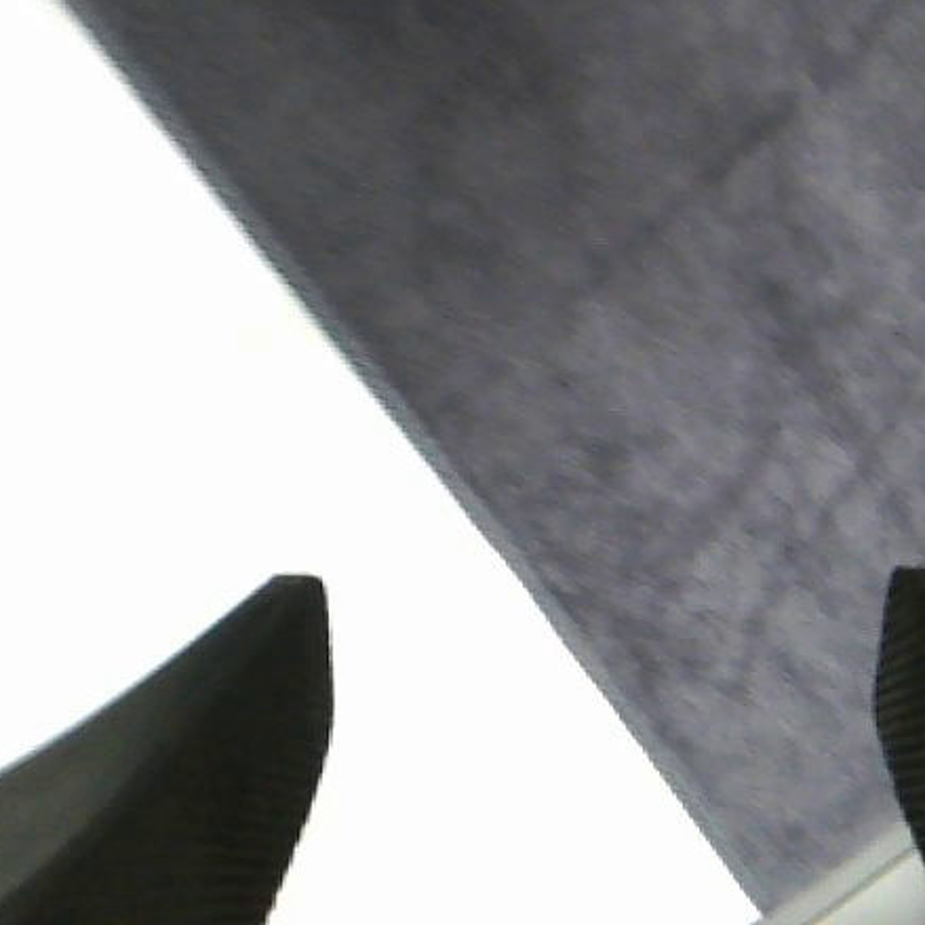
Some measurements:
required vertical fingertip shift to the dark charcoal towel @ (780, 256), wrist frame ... up: 0.006 m
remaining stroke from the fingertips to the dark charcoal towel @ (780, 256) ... 0.160 m
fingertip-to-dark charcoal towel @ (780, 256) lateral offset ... right: 0.048 m
